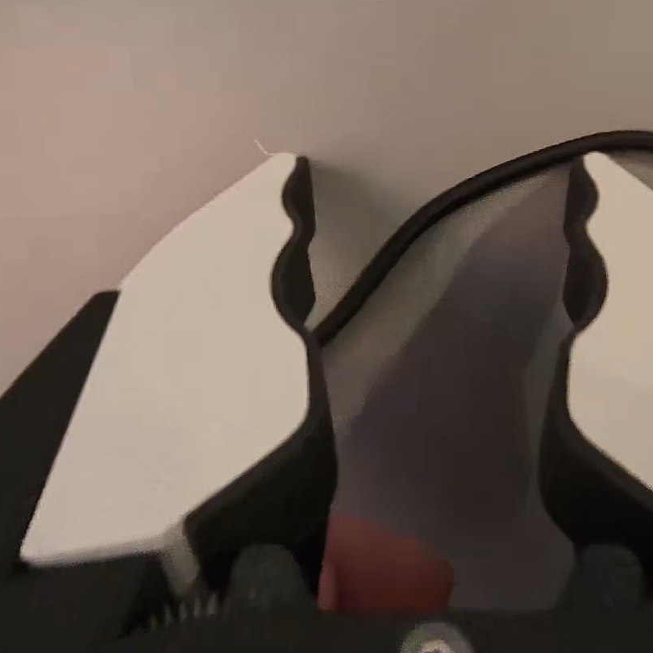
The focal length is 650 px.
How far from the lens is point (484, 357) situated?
0.486ft

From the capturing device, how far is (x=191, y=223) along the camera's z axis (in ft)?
0.355

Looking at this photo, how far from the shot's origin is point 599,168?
108 millimetres

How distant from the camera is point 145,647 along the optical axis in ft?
0.191

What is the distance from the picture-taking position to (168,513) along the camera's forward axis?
71mm

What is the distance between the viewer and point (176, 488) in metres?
0.073

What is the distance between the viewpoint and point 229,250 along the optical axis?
0.333 ft
